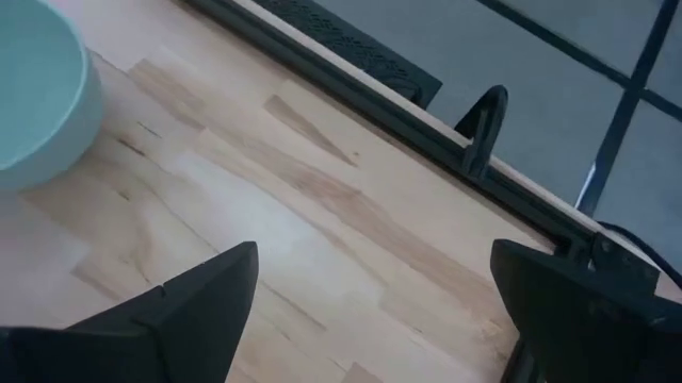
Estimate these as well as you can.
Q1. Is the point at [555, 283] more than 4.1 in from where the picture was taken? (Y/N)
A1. N

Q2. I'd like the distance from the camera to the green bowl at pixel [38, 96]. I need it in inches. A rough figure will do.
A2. 11 in

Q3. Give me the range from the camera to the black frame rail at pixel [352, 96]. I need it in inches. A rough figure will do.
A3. 13 in

